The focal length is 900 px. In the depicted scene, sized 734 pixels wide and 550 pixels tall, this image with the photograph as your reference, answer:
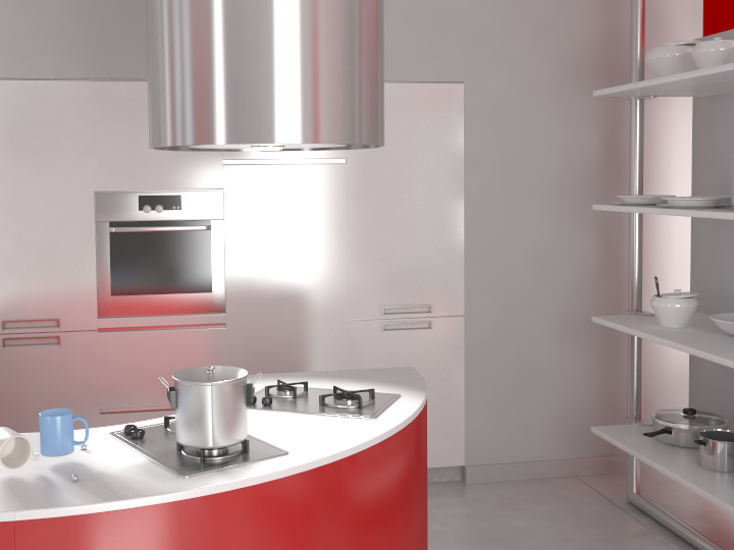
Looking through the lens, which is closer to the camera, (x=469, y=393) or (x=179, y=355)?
(x=179, y=355)

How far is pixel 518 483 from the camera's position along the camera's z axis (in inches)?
185

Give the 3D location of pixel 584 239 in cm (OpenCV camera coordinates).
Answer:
(112, -18, 471)

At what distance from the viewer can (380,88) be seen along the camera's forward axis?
2.38 metres

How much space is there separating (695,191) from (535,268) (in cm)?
85

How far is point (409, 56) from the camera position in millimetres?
4405

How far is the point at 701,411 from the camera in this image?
409cm

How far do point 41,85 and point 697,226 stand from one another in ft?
10.3

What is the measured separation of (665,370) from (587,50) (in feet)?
5.67

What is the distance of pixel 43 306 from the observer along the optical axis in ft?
13.6

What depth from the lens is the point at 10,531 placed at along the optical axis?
1881 mm

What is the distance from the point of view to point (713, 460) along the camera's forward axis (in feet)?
11.8

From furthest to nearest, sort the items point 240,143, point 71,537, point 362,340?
1. point 362,340
2. point 240,143
3. point 71,537

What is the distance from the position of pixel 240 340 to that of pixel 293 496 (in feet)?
7.33

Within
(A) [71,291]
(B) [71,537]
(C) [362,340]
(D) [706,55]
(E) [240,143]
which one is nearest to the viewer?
(B) [71,537]

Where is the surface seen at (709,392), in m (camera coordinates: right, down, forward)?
(1.59, 0.55, 4.33)

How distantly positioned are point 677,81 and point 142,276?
2.48 metres

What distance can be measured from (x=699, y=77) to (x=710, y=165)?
979 millimetres

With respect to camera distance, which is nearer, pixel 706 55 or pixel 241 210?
pixel 706 55

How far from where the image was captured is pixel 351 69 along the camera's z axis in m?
2.24

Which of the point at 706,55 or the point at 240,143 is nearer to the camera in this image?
the point at 240,143

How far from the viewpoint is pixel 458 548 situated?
3.89 meters

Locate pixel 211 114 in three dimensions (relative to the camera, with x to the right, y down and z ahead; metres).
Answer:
(-0.38, -0.39, 2.17)
